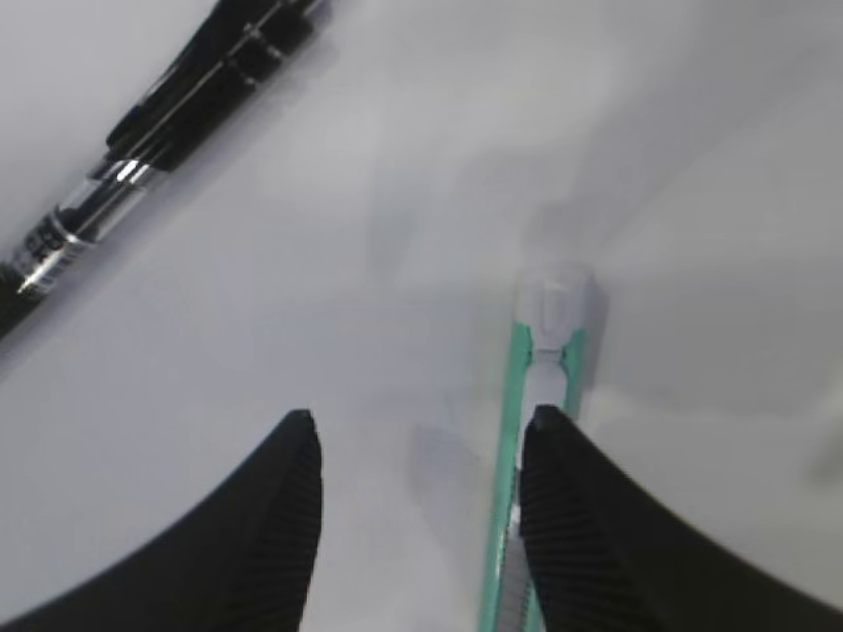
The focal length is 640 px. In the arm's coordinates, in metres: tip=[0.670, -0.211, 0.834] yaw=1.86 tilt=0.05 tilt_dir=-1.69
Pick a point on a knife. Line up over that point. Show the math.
Knife: pixel (543, 345)
Spot straight below the gripper: (421, 346)
Offset right in the image ≈ 0.026 m
Offset up in the image ≈ 0.007 m
Image right, in the arm's axes = (cos(yaw), sin(yaw)) = (cos(1.86), sin(1.86)) = (-0.285, 0.958)
Image up, in the arm's axes = (-sin(yaw), cos(yaw)) = (-0.958, -0.285)
Move = offset right × image right + offset up × image up = 0.026 × (-0.285, 0.958) + 0.007 × (-0.958, -0.285) = (-0.014, 0.023) m
Target = tip + move = (0.670, -0.211) + (-0.014, 0.023) = (0.656, -0.188) m
Length of the move = √((-0.014)² + 0.023²) = 0.027 m
Lined up already (within 0.02 m)? 0.027 ≥ 0.02, so no
